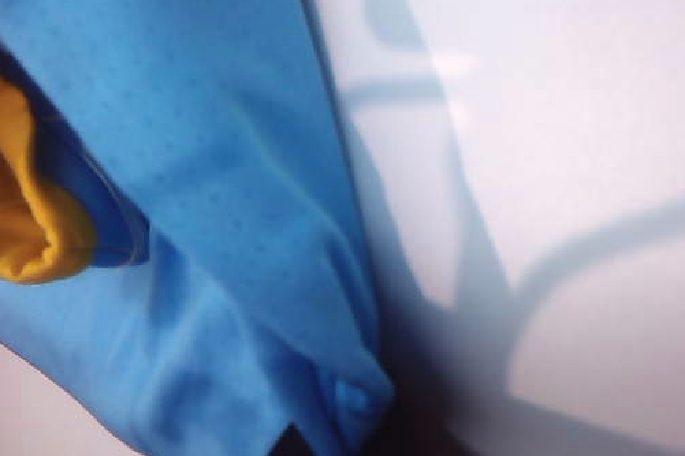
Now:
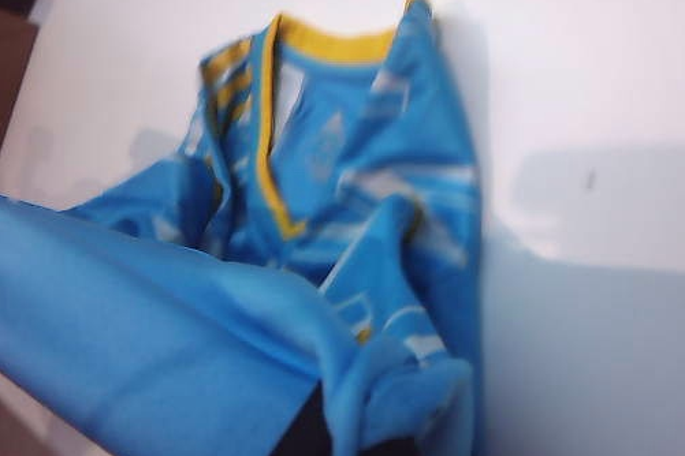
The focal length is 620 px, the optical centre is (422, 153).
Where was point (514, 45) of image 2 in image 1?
out of view
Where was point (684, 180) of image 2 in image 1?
out of view
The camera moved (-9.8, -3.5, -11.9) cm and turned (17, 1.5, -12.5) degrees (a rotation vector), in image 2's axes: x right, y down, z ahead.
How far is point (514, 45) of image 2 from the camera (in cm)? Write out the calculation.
Match in image 1: out of view, so can't triangulate
Estimated depth ~ 28.0 cm
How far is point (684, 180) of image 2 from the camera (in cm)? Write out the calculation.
Match in image 1: out of view, so can't triangulate
Estimated depth ~ 22.3 cm
